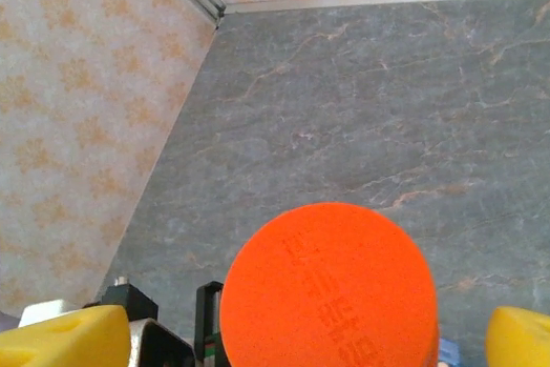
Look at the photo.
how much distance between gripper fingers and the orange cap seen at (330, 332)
1.0 cm
